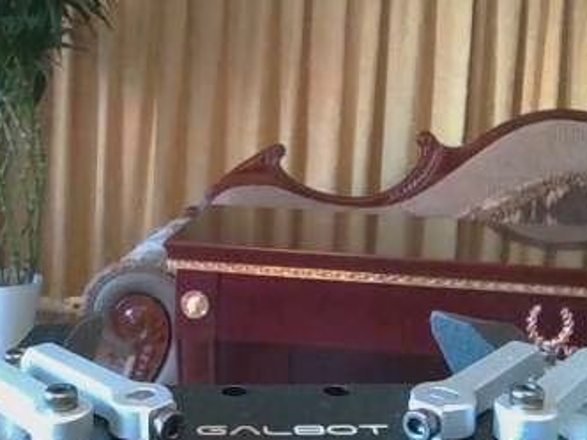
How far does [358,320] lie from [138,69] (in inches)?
92.75

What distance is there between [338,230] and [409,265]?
228 millimetres

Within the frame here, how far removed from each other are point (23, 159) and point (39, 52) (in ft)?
1.453

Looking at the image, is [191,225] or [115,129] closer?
[191,225]

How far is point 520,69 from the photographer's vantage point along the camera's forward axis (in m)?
3.163

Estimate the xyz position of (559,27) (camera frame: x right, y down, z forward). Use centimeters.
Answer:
(117.8, -86.1, 313.3)

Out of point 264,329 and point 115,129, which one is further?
point 115,129

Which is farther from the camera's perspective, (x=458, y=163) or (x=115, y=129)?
(x=115, y=129)

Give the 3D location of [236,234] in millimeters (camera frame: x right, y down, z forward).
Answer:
(-101, 23, 1197)

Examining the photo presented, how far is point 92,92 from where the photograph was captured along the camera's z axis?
10.352 ft

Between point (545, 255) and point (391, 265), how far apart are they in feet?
0.909

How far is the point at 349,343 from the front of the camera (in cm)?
111.0

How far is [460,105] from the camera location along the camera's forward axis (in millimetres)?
3098

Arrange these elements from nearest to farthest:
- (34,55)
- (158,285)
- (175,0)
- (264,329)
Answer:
(264,329) → (158,285) → (34,55) → (175,0)

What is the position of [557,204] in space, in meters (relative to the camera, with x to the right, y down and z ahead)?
(0.877, -0.058, 2.402)

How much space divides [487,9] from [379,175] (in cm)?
88.4

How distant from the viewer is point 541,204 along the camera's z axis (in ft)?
7.903

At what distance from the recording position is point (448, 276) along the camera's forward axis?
3.561ft

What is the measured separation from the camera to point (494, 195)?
2.518 meters

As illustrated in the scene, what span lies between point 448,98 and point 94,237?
174.6 cm

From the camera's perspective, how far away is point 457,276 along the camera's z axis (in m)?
1.085

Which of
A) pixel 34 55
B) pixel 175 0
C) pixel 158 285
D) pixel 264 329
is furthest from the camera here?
pixel 175 0

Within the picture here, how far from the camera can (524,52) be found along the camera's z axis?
3151 millimetres
